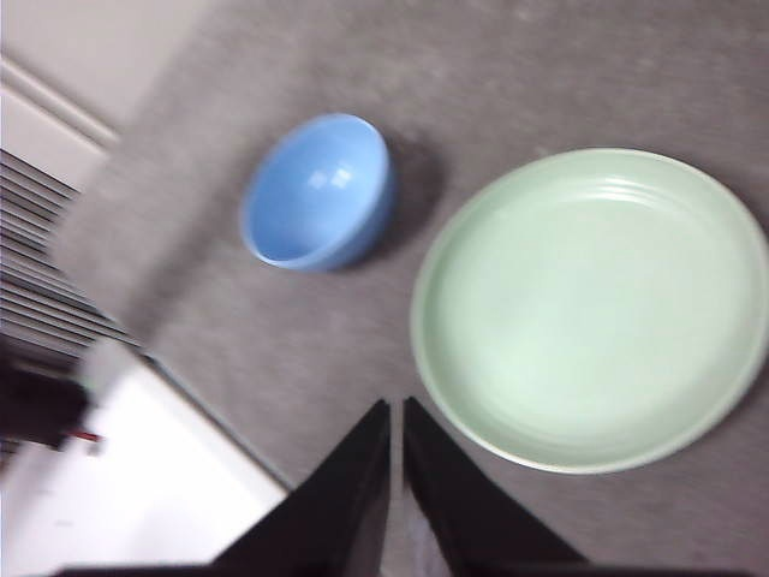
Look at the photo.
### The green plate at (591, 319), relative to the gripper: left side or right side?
Right, as far as I can tell.

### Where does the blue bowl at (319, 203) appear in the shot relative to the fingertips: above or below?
In the shot, the blue bowl at (319, 203) is above the fingertips.

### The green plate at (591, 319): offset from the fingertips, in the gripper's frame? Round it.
You'd move 12 cm to the right, 6 cm down and 19 cm forward.

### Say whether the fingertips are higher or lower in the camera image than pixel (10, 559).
The fingertips are higher in the camera image.

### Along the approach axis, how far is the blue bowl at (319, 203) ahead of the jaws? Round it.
Approx. 36 cm.

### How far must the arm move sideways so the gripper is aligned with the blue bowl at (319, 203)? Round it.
Close to 7 cm to the left.

